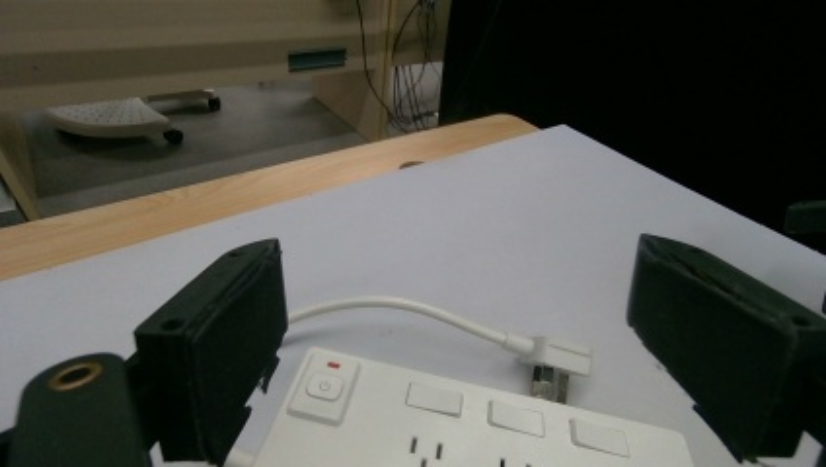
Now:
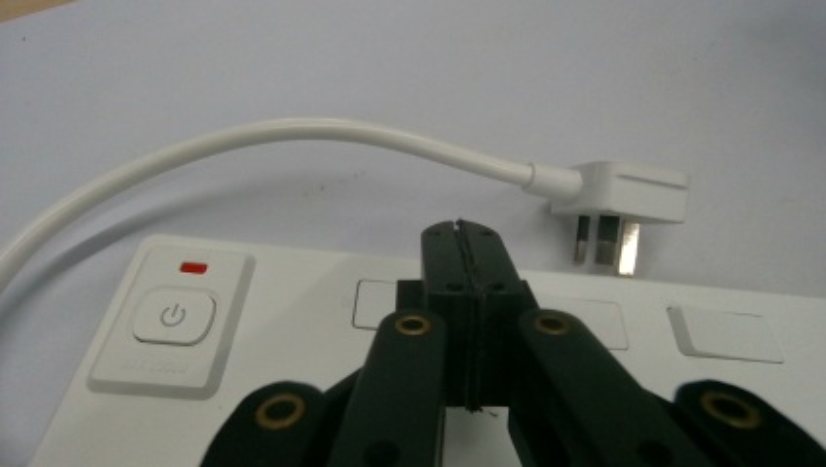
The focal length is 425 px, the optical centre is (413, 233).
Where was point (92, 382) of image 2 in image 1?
[289, 410]
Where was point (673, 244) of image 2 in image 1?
[595, 391]
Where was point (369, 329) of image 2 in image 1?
[414, 407]
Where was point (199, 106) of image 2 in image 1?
[326, 275]
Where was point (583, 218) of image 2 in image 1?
[537, 367]
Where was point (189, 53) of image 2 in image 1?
[322, 242]
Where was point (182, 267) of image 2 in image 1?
[328, 364]
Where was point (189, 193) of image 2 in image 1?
[319, 325]
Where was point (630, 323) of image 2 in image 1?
[547, 424]
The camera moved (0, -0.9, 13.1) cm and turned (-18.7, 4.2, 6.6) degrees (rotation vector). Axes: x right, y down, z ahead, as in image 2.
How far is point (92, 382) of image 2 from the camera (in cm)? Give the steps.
In image 1: (289, 410)
Lens distortion: small
Without the rotation = (289, 410) rotated by (18.7, -4.2, -6.6) degrees = (278, 278)
Disparity in x = 278 − 92 = 186 px
Pixels from centre = 278 − 413 = -135 px
Depth = (focal length × move right − pixels from centre × move ahead) / disparity = (425 × 0 − (-135) × 13.1) / 186 = (0 − (-1768.5)) / 186 = 1768.5 / 186 = 9.5 cm
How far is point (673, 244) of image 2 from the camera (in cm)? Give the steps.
In image 1: (595, 391)
Lens distortion: small
Without the rotation = (595, 391) rotated by (18.7, -4.2, -6.6) degrees = (558, 226)
Disparity in x = 558 − 673 = -115 px
Pixels from centre = 558 − 413 = 145 px
Depth = (focal length × move right − pixels from centre × move ahead) / disparity = (425 × 0 − 145 × 13.1) / (-115) = (0 − 1899.5) / (-115) = -1899.5 / (-115) = 16.5 cm
